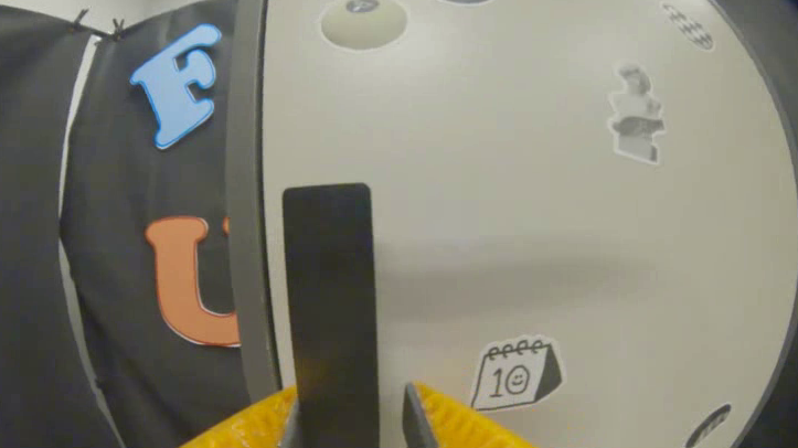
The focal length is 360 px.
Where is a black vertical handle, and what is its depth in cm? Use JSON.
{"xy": [330, 310], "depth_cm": 11.8}
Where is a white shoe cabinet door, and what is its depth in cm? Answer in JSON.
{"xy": [536, 211], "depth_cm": 13.4}
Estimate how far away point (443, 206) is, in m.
0.143
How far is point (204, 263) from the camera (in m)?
0.744
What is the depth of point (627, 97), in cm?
12.2
